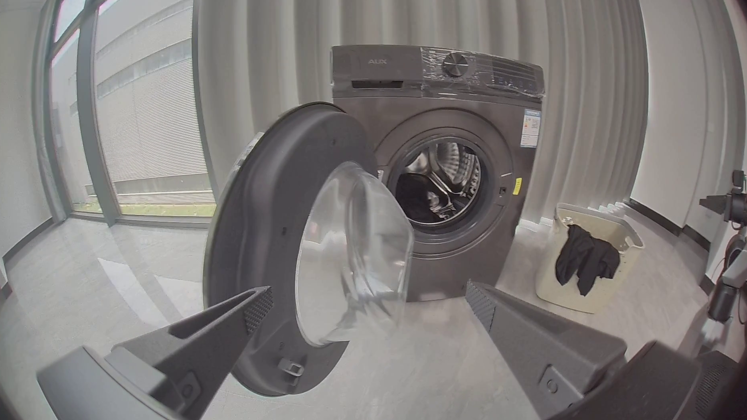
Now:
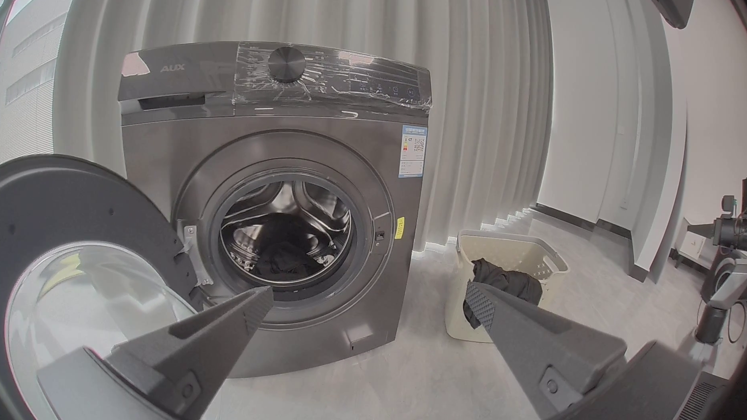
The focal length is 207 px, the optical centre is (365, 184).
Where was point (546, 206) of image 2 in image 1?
[639, 203]
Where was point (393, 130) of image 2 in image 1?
[518, 112]
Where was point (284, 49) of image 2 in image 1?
[454, 54]
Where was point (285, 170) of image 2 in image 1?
[449, 135]
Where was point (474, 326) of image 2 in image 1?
[563, 282]
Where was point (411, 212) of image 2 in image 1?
[526, 175]
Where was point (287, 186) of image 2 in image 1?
[423, 154]
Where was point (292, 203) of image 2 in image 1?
[425, 167]
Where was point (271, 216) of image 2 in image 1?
[405, 176]
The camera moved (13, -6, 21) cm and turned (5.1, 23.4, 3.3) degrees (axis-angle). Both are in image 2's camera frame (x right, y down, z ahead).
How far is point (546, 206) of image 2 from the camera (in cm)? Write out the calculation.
Same point in image 1: (639, 203)
Lens distortion: too large to triangulate
Depth by eye ≈ 189.5 cm
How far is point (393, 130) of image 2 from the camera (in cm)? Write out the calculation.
Same point in image 1: (518, 112)
Lens distortion: too large to triangulate
Depth by eye ≈ 40.0 cm
